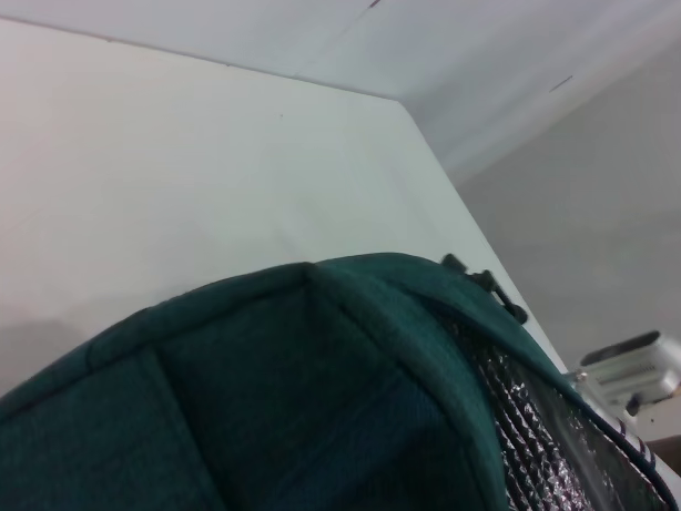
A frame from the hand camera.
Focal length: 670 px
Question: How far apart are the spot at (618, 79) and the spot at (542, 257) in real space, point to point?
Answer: 42.1 cm

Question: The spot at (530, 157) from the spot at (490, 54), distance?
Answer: 70.9 cm

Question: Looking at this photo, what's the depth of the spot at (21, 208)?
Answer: 34.9 cm

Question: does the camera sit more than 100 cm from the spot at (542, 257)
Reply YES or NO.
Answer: YES

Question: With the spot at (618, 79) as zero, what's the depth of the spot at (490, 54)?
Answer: -53.7 cm

